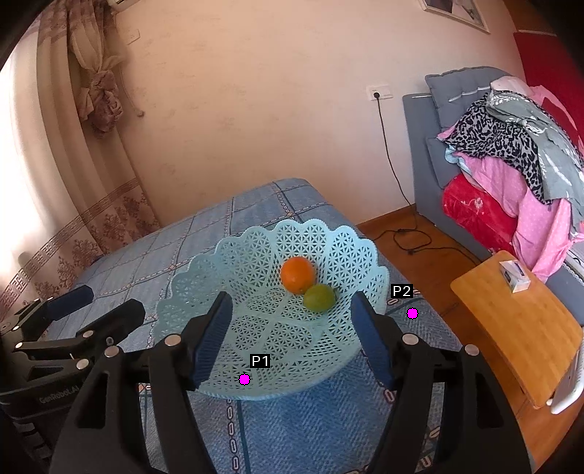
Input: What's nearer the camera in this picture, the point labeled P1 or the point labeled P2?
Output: The point labeled P1.
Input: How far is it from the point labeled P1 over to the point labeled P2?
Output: 15.7cm.
